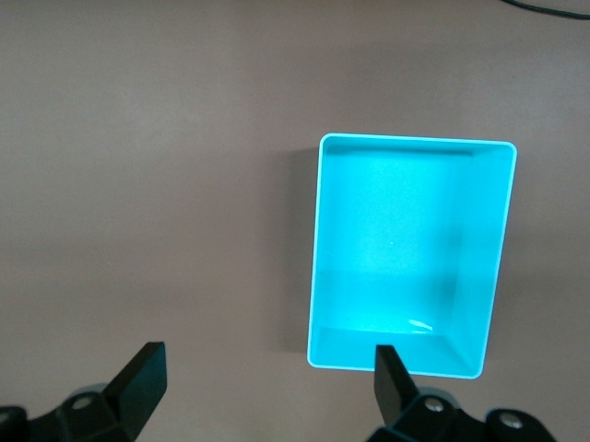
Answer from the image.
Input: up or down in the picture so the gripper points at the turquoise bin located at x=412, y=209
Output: up
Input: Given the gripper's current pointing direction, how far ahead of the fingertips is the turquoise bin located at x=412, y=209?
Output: 15.2 inches
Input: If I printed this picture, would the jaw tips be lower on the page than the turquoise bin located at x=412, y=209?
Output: yes
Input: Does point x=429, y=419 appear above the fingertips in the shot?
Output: no
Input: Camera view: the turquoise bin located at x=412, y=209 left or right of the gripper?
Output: right
